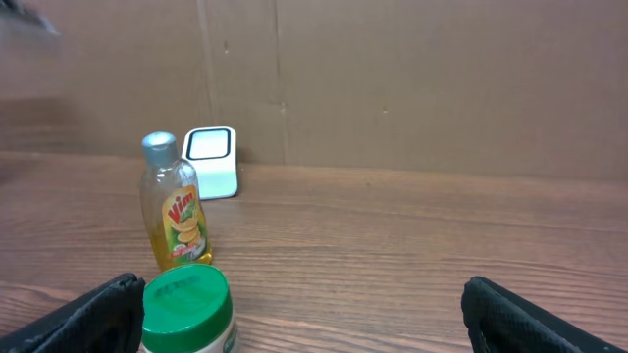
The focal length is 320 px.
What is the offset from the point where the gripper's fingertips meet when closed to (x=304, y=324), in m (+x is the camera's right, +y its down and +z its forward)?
(-0.006, 0.108, 0.209)

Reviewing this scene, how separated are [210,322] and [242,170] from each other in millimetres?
442

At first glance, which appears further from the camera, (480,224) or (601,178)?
(601,178)

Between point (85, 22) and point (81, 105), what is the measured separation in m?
0.181

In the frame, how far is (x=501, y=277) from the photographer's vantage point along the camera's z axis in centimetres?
35.3

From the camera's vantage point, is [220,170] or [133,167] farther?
[133,167]

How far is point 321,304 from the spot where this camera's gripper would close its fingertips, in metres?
0.250

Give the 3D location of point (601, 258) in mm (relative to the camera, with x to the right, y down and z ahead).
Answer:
(347, 100, 378)

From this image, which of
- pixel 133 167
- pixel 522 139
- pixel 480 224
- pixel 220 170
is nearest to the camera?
pixel 480 224

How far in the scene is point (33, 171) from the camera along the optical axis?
25.97 inches

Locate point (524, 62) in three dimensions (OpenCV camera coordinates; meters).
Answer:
(0.341, -0.181, 0.504)

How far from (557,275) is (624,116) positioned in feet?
1.125

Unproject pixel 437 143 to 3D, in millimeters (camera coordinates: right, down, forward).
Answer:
(232, -58, 585)

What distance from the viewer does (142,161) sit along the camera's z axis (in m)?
0.697

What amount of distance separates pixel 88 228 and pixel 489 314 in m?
0.531

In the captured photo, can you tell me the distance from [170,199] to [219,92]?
0.358m

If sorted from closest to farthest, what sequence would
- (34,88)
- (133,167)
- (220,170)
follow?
(220,170) → (133,167) → (34,88)

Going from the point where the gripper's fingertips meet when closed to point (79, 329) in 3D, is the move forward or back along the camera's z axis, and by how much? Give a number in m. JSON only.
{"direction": "back", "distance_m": 0.026}

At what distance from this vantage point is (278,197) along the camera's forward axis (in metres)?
0.533

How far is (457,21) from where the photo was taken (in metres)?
0.500

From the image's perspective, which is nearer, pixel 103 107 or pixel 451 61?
pixel 451 61

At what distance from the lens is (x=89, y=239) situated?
435mm

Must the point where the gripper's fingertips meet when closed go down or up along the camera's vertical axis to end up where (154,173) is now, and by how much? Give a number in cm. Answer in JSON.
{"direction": "up", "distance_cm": 3.7}

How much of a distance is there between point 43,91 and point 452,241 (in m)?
0.881

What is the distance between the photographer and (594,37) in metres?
0.475

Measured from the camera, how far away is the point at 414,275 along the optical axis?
35.9 centimetres

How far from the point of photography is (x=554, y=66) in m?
0.499
